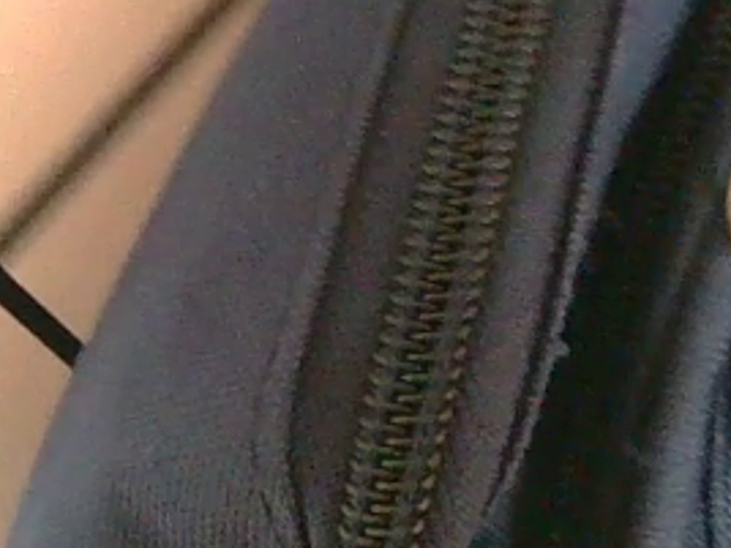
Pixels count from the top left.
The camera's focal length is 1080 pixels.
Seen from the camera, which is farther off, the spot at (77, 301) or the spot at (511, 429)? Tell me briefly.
The farther one is the spot at (77, 301).
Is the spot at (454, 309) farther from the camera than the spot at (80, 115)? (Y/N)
N
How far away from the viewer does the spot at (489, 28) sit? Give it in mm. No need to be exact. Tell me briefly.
Around 95 millimetres.
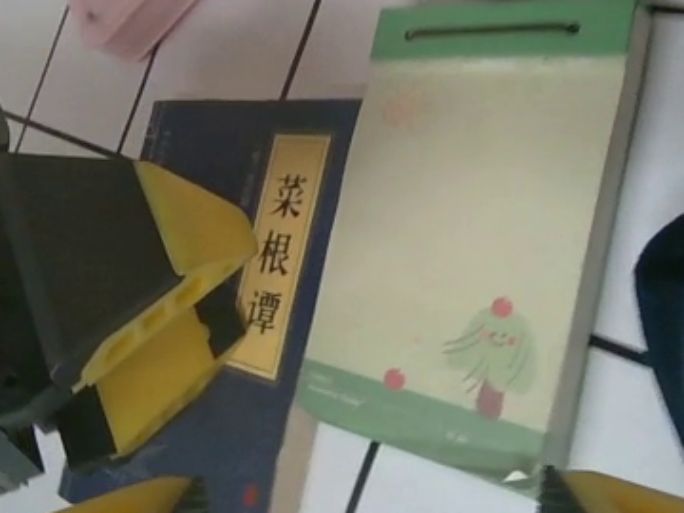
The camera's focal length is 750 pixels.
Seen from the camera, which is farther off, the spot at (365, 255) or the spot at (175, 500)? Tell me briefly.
The farther one is the spot at (365, 255).
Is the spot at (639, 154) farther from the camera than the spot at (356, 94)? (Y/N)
N
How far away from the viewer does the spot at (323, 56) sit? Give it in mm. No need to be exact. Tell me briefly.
Around 301 millimetres.
